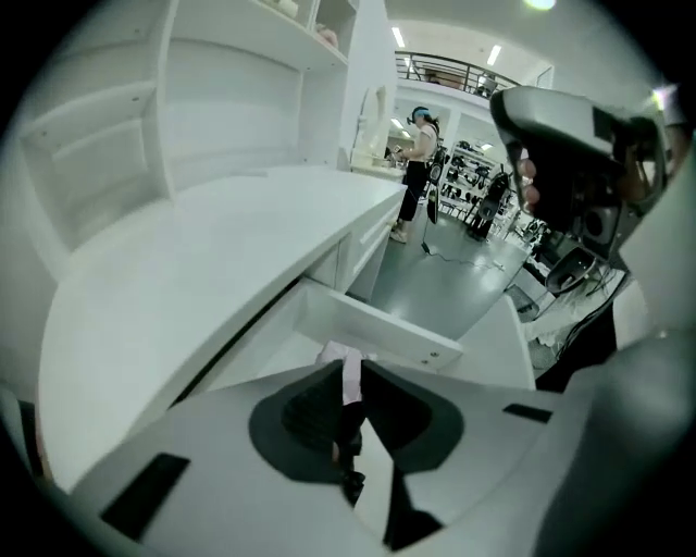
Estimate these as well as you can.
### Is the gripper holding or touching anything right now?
Something pale pink and soft-looking, apparently

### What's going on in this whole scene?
A gripper is positioned over an open drawer of a white desk that has shelves above it. Beyond the desk, a person with a blue band around the head stands on a shiny grey-green floor, and racks of dark equipment fill the background. A hand holding a grey and black device is at the upper right, and a railed upper level is visible near the ceiling.

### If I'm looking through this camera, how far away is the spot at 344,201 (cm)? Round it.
About 33 cm from the camera.

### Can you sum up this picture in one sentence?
A gripper's camera looks down at an open, white drawer beneath a white desk with shelves, with a person standing in the large room behind it.

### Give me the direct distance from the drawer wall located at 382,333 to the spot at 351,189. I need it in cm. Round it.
They're about 38 cm apart.

